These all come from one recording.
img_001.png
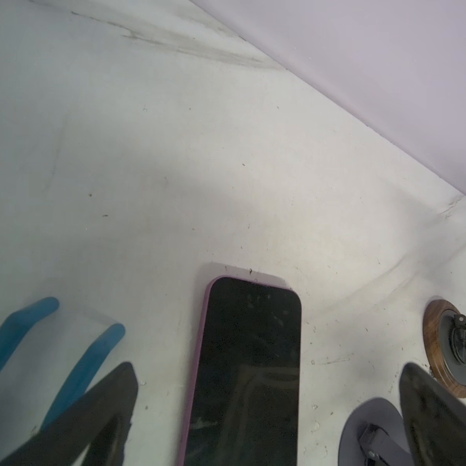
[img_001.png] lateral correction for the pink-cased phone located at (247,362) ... Left
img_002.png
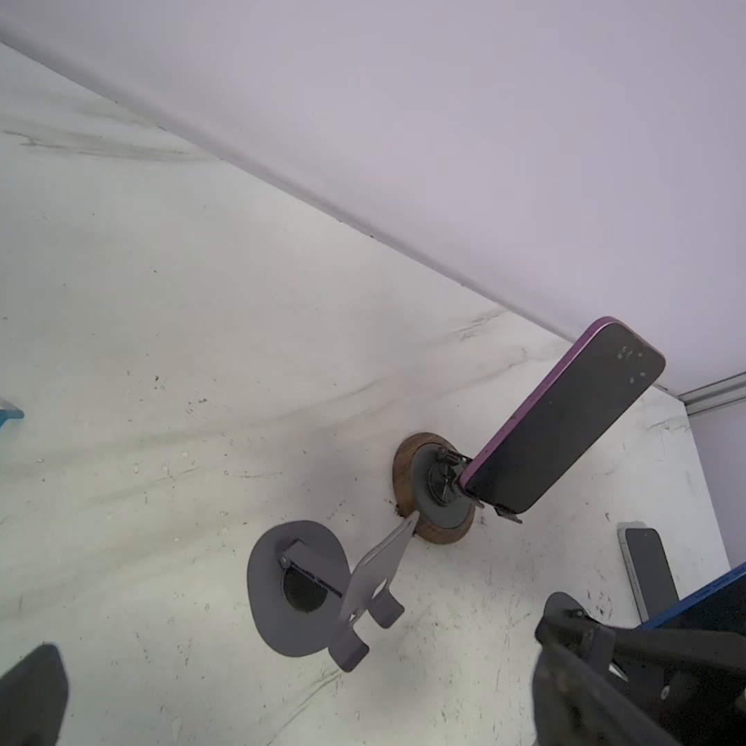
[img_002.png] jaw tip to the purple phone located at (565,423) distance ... 29.8 centimetres
